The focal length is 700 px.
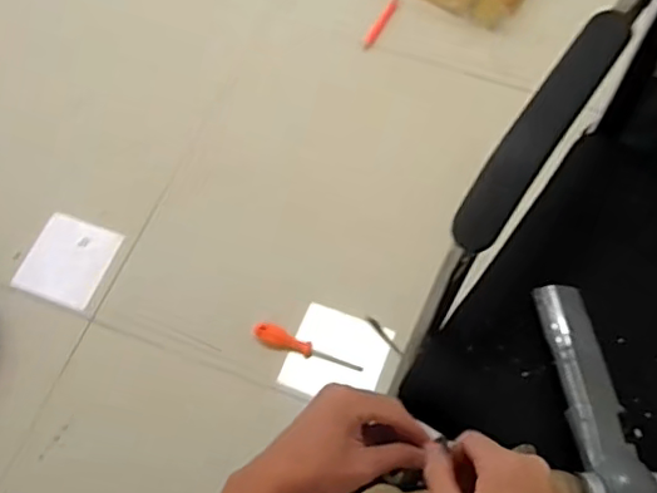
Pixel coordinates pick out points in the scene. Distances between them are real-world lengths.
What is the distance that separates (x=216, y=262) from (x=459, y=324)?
63.5 cm

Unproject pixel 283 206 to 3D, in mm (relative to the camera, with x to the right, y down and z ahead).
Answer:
(-83, -70, 1316)

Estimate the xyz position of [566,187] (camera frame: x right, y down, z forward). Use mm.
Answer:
(287, -68, 863)

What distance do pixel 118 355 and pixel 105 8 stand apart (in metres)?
0.73

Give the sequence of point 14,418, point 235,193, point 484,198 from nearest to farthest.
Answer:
point 484,198 → point 14,418 → point 235,193

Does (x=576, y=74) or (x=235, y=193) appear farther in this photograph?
(x=235, y=193)

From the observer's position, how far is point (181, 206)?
1.35m

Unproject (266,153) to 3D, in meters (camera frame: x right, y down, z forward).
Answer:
(-0.115, -0.167, 1.323)

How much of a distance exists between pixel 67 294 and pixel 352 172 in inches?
22.52

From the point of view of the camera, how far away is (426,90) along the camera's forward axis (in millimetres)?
1521

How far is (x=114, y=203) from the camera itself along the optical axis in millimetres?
1443

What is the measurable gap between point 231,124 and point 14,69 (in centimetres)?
50.8

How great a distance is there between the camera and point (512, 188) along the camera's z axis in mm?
645

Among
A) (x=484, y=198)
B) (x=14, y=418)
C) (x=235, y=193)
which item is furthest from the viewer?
(x=235, y=193)

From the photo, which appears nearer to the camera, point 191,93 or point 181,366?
point 181,366

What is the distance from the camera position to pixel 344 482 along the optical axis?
1.620 ft

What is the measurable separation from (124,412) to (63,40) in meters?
0.79

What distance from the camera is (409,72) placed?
5.090 ft

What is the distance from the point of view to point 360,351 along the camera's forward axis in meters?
1.23

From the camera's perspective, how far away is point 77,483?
1.14 m

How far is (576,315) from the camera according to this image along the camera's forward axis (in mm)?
744

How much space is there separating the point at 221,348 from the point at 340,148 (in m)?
0.43

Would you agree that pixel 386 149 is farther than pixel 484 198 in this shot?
Yes
